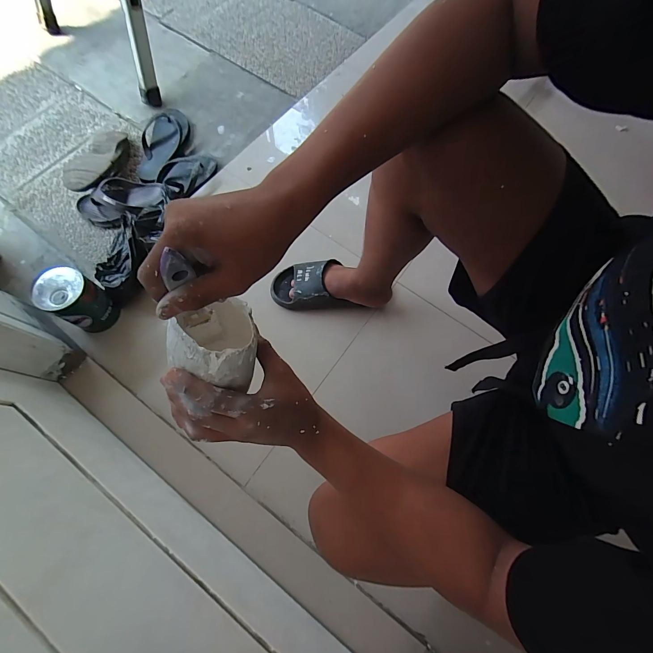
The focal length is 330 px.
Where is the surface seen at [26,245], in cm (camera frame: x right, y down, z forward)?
(-78.1, -21.0, 85.1)

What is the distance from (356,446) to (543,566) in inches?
7.26

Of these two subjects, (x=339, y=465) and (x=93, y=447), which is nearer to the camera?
(x=339, y=465)

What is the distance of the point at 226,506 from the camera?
25.33 inches

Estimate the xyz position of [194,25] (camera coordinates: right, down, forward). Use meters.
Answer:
(-0.463, -1.053, 1.145)

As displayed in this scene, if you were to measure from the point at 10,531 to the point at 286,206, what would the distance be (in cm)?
40.2

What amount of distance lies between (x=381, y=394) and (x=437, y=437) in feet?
1.227

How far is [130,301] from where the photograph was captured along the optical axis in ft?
2.547

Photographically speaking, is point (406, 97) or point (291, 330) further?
point (291, 330)

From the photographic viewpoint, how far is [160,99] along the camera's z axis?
100.2cm

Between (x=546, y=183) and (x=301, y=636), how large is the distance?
2.265 ft

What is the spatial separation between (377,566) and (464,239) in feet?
1.260

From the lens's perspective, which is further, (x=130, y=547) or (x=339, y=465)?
(x=130, y=547)

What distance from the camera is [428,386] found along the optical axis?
0.802 metres

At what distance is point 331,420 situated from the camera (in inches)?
14.61

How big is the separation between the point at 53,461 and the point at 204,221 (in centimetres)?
46.1

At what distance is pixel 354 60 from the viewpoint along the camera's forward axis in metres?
1.139

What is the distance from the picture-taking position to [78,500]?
1.408ft

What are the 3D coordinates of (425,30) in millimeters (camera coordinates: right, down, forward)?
(76, -226, 250)

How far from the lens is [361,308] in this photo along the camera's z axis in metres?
0.808

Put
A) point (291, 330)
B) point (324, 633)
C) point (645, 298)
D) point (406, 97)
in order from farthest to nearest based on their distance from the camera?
point (291, 330) → point (324, 633) → point (406, 97) → point (645, 298)

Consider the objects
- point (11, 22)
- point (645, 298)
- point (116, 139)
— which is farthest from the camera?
point (11, 22)

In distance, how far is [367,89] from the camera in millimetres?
259
